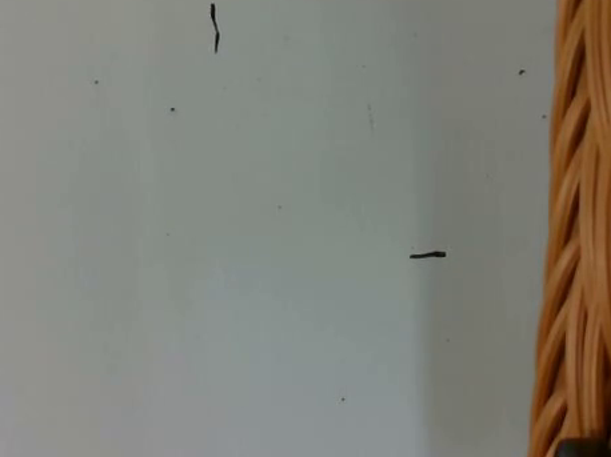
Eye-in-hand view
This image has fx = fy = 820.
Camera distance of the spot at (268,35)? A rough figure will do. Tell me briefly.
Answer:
About 10 inches.
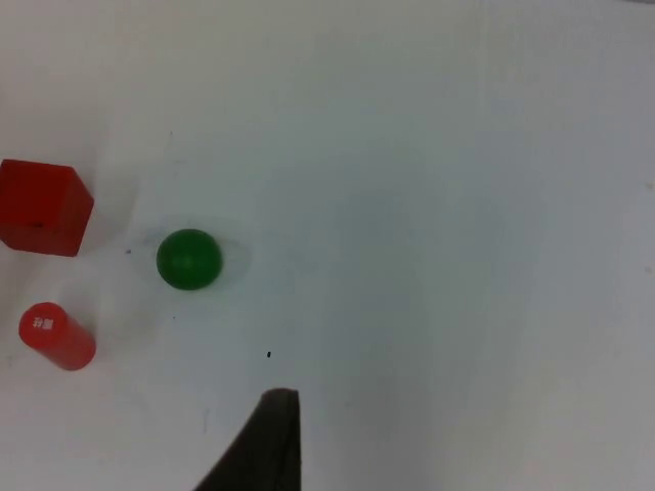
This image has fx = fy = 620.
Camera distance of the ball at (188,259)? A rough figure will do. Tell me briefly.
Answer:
About 16 inches.
